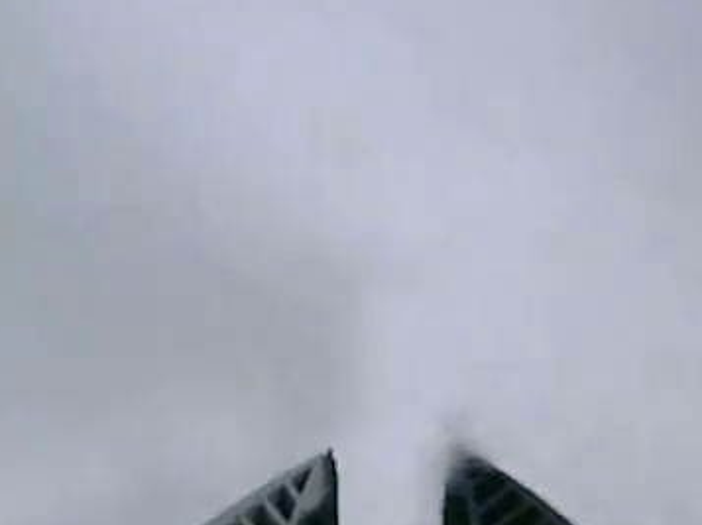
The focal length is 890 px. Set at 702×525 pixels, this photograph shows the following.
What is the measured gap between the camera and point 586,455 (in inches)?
5.80

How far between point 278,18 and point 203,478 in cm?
7.8

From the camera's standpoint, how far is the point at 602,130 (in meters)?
0.148

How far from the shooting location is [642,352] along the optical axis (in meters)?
0.147

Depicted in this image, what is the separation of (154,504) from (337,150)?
2.64 inches

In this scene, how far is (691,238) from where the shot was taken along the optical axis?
0.148m

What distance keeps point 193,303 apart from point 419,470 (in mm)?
47

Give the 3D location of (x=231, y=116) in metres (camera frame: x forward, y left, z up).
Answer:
(0.150, 0.020, 0.024)

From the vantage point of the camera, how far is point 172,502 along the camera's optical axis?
0.149m

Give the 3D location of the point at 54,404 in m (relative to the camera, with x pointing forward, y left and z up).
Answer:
(0.150, 0.050, -0.024)

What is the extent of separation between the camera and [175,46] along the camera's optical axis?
0.151 m

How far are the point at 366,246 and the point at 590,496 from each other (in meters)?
0.057

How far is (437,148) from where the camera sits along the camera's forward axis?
0.149 m

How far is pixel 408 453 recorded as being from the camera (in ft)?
0.487

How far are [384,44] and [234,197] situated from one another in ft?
0.116

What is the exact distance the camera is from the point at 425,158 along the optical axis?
0.149m

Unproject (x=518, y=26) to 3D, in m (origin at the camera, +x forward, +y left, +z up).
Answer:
(0.149, -0.028, 0.039)
